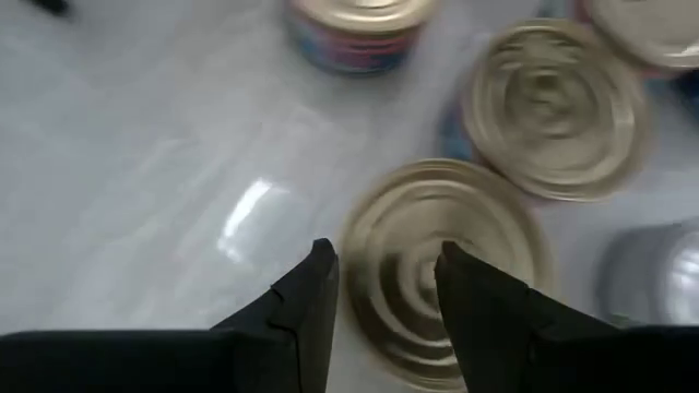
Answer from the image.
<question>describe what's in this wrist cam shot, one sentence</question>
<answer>Several cans with gold-colored metal lids sit on a shiny light grey surface, with two black gripper fingers reaching in from the bottom.</answer>
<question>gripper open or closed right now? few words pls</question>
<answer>Open, fingers apart.</answer>
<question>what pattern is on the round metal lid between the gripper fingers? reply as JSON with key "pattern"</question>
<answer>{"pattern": "concentric rings"}</answer>
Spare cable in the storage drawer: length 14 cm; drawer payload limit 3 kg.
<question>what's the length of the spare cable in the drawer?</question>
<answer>The spare cable is 14 cm long.</answer>
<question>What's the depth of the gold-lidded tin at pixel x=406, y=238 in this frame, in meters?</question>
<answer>0.137</answer>
